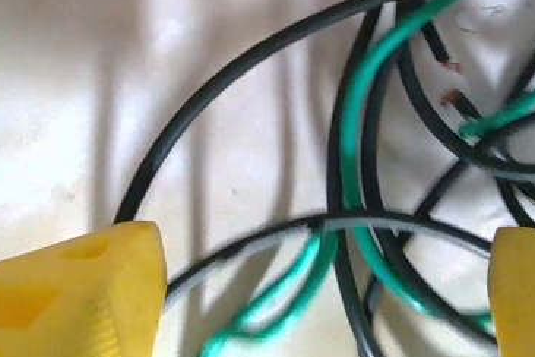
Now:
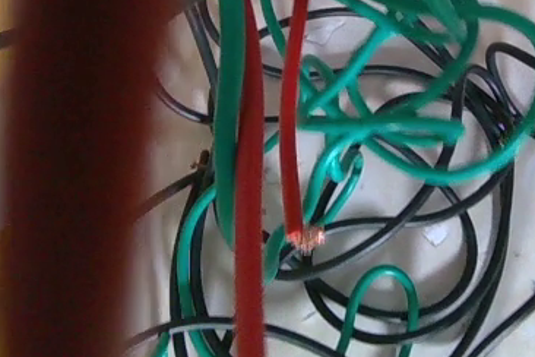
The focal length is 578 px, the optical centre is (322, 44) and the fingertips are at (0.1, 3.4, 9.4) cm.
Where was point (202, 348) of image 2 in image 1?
[368, 246]
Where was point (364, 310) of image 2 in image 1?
out of view
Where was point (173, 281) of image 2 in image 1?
[332, 152]
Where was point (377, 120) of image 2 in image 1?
out of view
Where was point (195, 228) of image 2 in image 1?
[371, 87]
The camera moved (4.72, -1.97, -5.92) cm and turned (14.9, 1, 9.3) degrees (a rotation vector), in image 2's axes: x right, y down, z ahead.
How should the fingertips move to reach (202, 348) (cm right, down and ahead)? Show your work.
Same point in image 1: (368, 246)
Lens distortion: small
With the camera's turn undone = (368, 246) rotated by (-14.9, -1, -9.3) degrees = (413, 424)
Shift in x = 413 - 202 = 211 px
Pixels from centre = 413 - 322 = 91 px
Depth = (focal length * move right - pixels from centre * move ahead) / shift = (578 * 4.72 - 91 * (-5.92)) / 211 = (2728.16 - (-538.72)) / 211 = 3266.88 / 211 = 15.5 cm
Right of the camera = (x - centre x) * depth / focal length = (202 - 322) * 15.5 / 578 = -3.2 cm
Down from the camera = (y - centre y) * depth / focal length = (348 - 44) * 15.5 / 578 = 8.2 cm
From the fingertips = (right, down, depth) - fingertips = (-3.2, 8.2, 15.5) - (0.1, 3.4, 9.4) = (-3.3, 4.8, 6.1) cm
Is that point where the fingertips would close? no
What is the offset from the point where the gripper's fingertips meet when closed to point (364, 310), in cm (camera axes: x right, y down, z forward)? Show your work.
Same point in image 1: out of view, so can't triangulate
Estimated depth: about 17.2 cm
Right of the camera = (x - centre x) * depth / focal length = (364 - 322) * 17.2 / 578 = 1.2 cm
Down from the camera = (y - centre y) * depth / focal length = (310 - 44) * 17.2 / 578 = 7.9 cm
From the fingertips = (right, down, depth) - fingertips = (1.2, 7.9, 17.2) - (0.1, 3.4, 9.4) = (1.1, 4.5, 7.8) cm
Is that point where the fingertips would close? no
